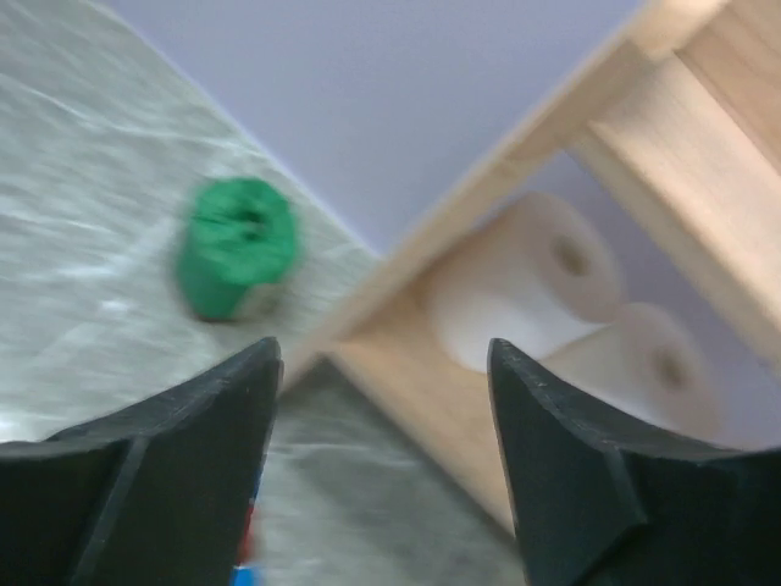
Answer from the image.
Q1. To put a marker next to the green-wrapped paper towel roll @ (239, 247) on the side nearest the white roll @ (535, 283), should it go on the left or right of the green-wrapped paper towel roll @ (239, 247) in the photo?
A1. right

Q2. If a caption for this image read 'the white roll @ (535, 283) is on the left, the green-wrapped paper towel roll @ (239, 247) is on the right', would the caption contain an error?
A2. yes

